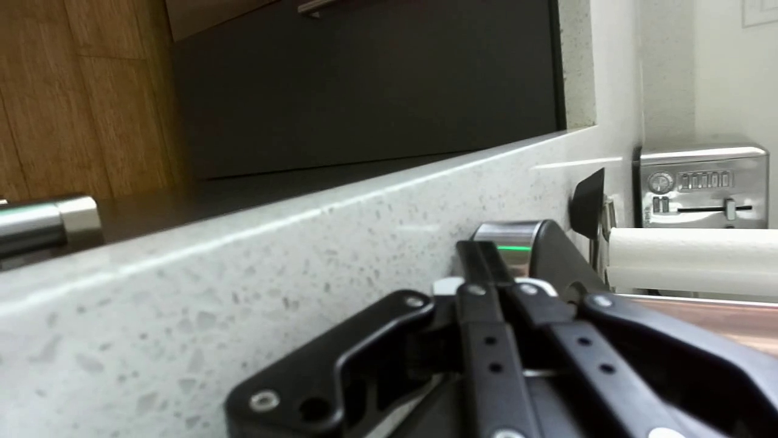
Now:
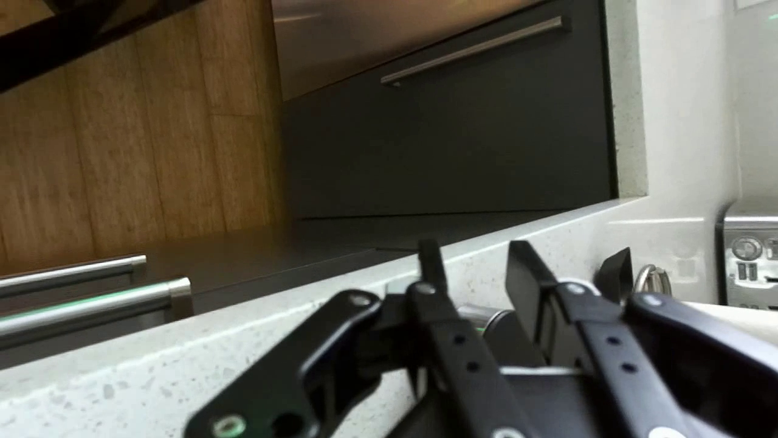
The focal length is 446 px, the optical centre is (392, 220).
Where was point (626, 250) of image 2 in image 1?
[600, 172]
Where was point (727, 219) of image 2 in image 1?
[642, 156]
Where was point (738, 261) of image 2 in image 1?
[653, 196]
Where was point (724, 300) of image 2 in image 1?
hidden
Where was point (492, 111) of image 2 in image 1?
[429, 42]
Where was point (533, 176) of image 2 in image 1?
[476, 112]
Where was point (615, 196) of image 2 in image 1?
[562, 127]
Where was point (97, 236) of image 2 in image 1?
out of view
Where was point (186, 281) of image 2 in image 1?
[89, 202]
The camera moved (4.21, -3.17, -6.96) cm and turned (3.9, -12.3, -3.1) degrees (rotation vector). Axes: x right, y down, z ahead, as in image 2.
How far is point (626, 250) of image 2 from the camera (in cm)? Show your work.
Match in image 1: (600, 172)
Lens distortion: small
Corrected for the turn = (600, 172) rotated by (-3.9, 12.3, 3.1) degrees = (732, 214)
Disparity in x = 732 - 626 = 106 px
Pixels from centre = 732 - 392 = 340 px
Depth = (focal length * move right - pixels from centre * move ahead) / disparity = (446 * 4.21 - 340 * (-6.96)) / 106 = (1877.66 - (-2366.4)) / 106 = 4244.06 / 106 = 40.0 cm
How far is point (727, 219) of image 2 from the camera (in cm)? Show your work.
Match in image 1: (642, 156)
Lens distortion: small
Corrected for the turn = (642, 156) rotated by (-3.9, 12.3, 3.1) degrees = (788, 197)
Disparity in x = 788 - 727 = 61 px
Pixels from centre = 788 - 392 = 396 px
Depth = (focal length * move right - pixels from centre * move ahead) / disparity = (446 * 4.21 - 396 * (-6.96)) / 61 = (1877.66 - (-2756.16)) / 61 = 4633.82 / 61 = 76.0 cm
